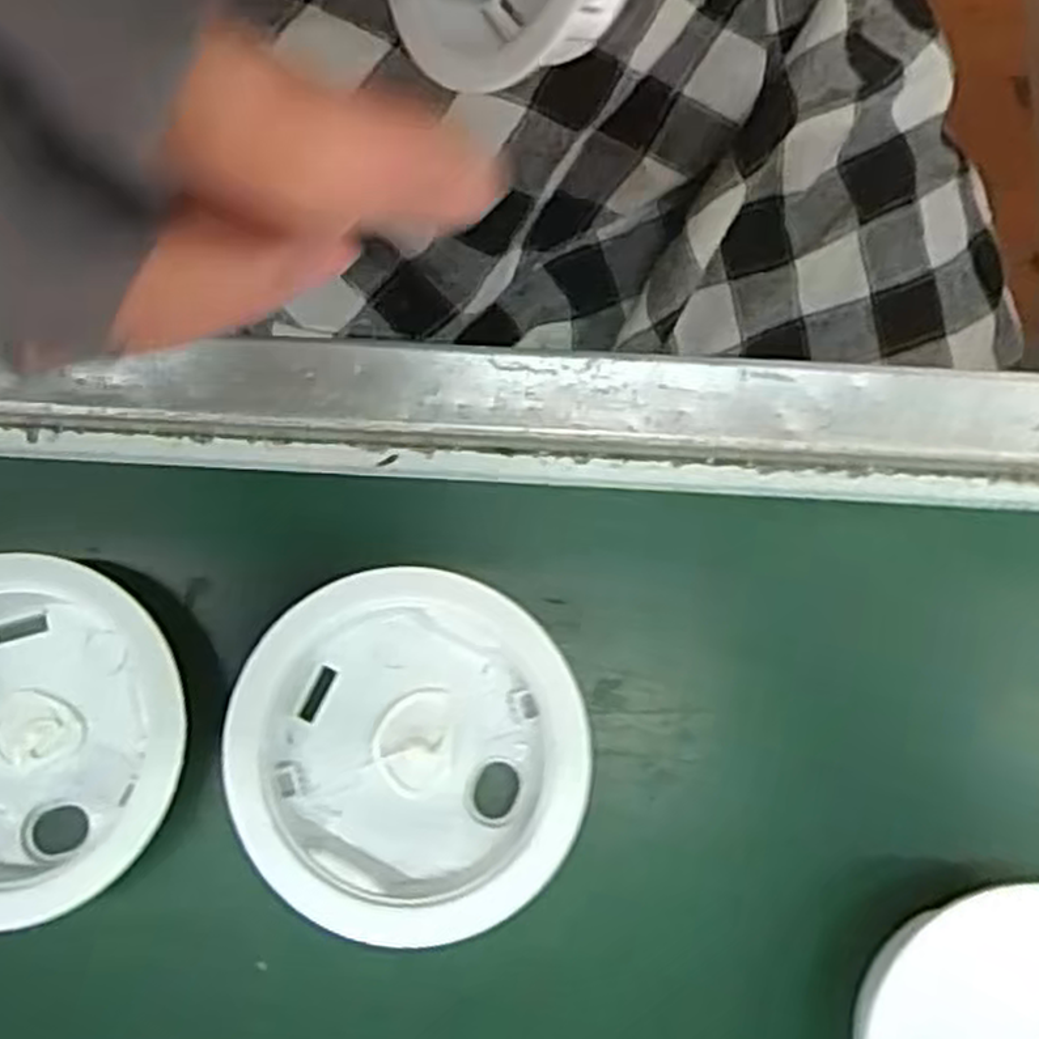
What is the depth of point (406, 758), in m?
0.198
